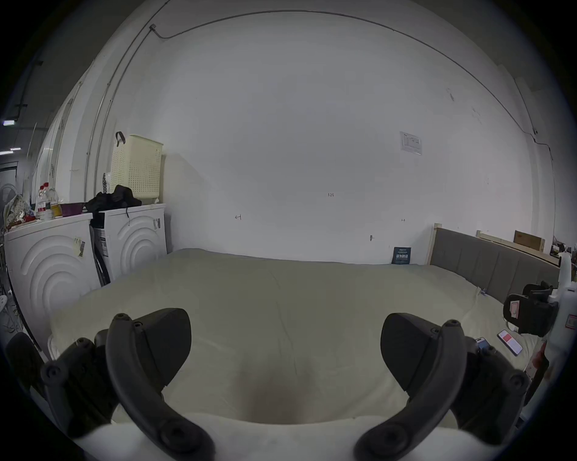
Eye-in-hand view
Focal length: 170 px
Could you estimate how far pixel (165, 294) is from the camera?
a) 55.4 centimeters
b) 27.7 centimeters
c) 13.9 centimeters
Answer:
a
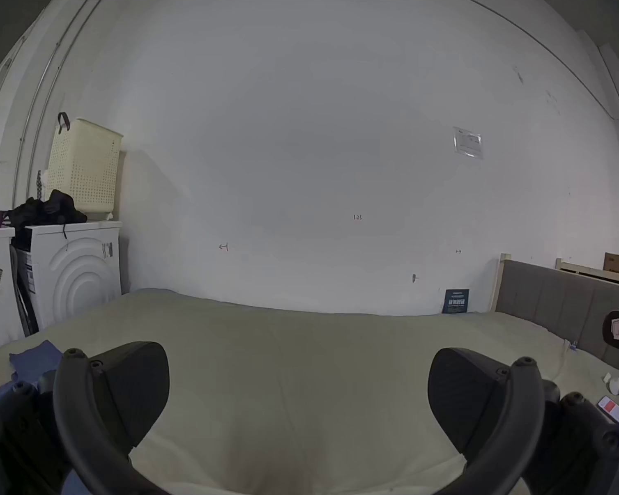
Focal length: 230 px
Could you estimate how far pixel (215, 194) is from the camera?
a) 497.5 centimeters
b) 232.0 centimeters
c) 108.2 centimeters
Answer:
c
